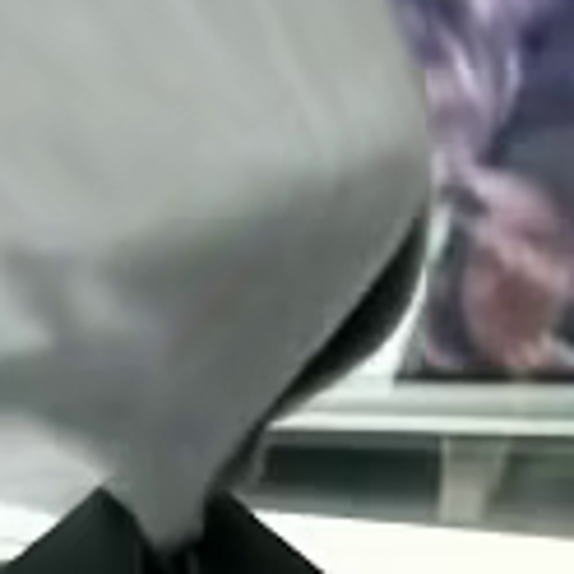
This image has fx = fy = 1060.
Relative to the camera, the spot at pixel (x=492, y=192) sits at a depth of 18.6 cm.
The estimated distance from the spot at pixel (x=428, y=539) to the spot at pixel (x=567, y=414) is 6.7 cm.
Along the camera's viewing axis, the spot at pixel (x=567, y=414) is 22.2 cm out.
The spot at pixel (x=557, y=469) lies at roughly 23.7 cm from the camera.
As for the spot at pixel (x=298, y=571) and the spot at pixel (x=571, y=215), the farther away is the spot at pixel (x=571, y=215).
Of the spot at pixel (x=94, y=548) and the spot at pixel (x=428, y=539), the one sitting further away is the spot at pixel (x=428, y=539).
